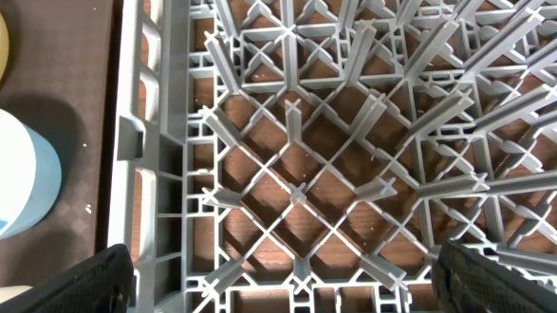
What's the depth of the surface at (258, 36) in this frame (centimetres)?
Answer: 29.3
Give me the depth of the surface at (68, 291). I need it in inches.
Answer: 2.7
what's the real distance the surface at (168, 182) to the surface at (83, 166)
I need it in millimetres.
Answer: 107
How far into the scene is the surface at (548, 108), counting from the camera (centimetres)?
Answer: 26.2
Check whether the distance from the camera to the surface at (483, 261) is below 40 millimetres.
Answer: no
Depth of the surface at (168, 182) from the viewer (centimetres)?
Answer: 24.8
